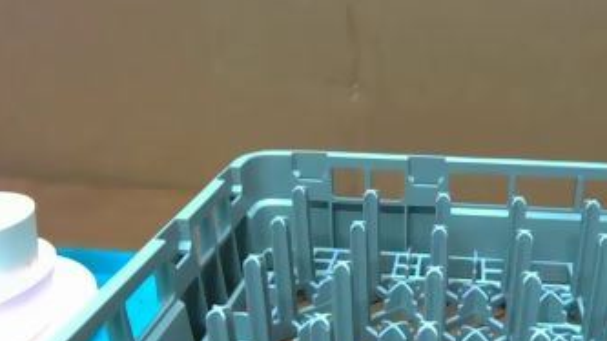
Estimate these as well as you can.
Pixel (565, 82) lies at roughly 0.526 meters from the camera.
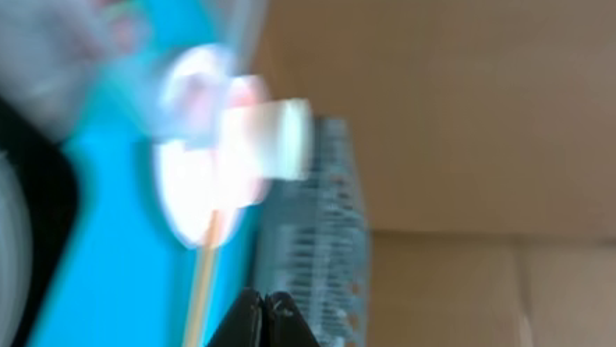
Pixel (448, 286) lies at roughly 1.228 meters from the camera.
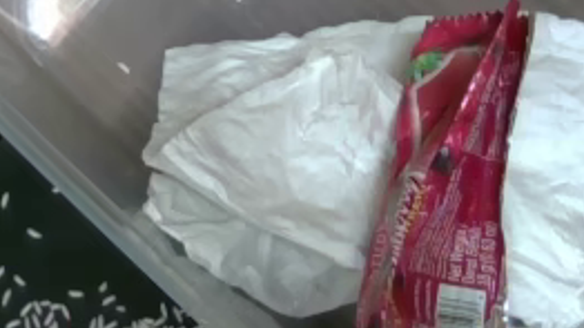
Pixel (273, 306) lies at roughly 0.245 meters from the camera.
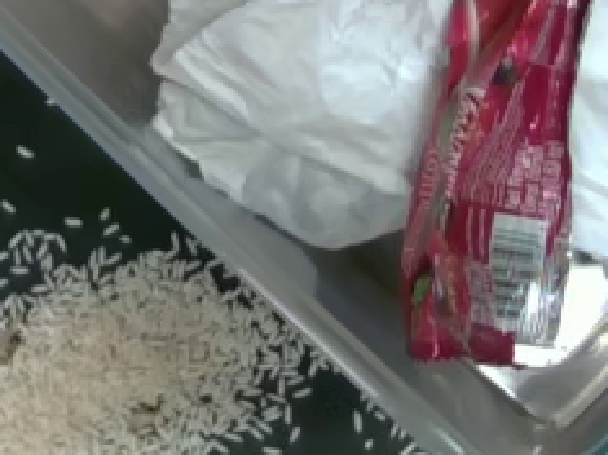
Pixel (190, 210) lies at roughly 0.205 meters from the camera.
